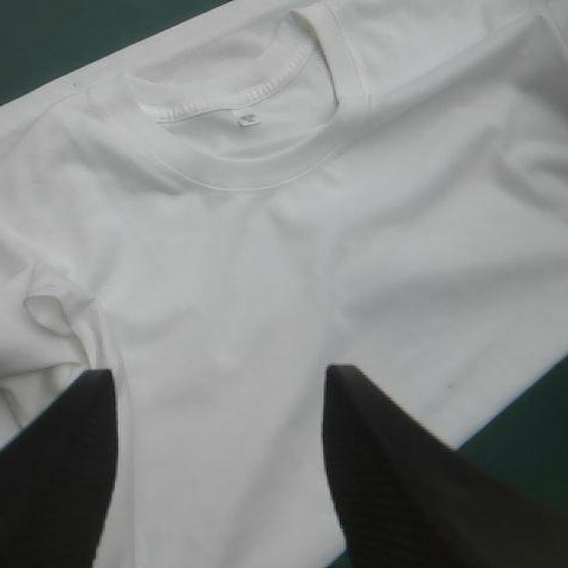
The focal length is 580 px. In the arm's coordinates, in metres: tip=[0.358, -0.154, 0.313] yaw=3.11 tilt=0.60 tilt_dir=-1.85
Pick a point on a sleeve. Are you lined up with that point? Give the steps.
Sleeve: pixel (6, 314)
Spot straight below the gripper: (156, 396)
Gap right in the picture ~ -0.084 m
Gap up in the picture ~ 0.047 m
Picture right, in the arm's axes = (cos(yaw), sin(yaw)) = (cos(3.11), sin(3.11)) = (-1.000, 0.032)
Picture up, in the arm's axes = (-sin(yaw), cos(yaw)) = (-0.032, -1.000)
Move = gap right * picture right + gap up * picture up = -0.084 * (-1.000, 0.032) + 0.047 * (-0.032, -1.000) = (0.082, -0.050) m
Goal = tip + move = (0.358, -0.154) + (0.082, -0.050) = (0.440, -0.204) m
Length of the move = sqrt(0.082**2 + (-0.050)**2) = 0.096 m
Lined up (within 0.02 m)? 0.096 >= 0.02, so no
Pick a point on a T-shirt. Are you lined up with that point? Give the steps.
T-shirt: pixel (270, 221)
Spot straight below the gripper: (156, 396)
Gap right in the picture ~ 0.074 m
Gap up in the picture ~ 0.106 m
Picture right, in the arm's axes = (cos(yaw), sin(yaw)) = (cos(3.11), sin(3.11)) = (-1.000, 0.032)
Picture up, in the arm's axes = (-sin(yaw), cos(yaw)) = (-0.032, -1.000)
Move = gap right * picture right + gap up * picture up = 0.074 * (-1.000, 0.032) + 0.106 * (-0.032, -1.000) = (-0.077, -0.104) m
Goal = tip + move = (0.358, -0.154) + (-0.077, -0.104) = (0.281, -0.258) m
Length of the move = sqrt((-0.077)**2 + (-0.104)**2) = 0.129 m
Lined up (within 0.02 m)? 0.129 >= 0.02, so no
